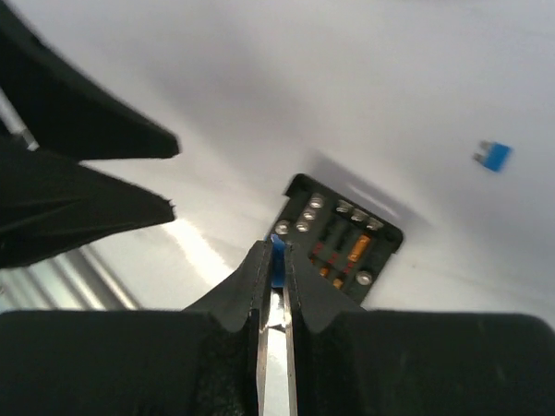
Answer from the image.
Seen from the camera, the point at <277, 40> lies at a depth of 29.7 cm.
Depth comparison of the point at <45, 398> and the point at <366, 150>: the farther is the point at <366, 150>.
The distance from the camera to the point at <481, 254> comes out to 25.3 cm.
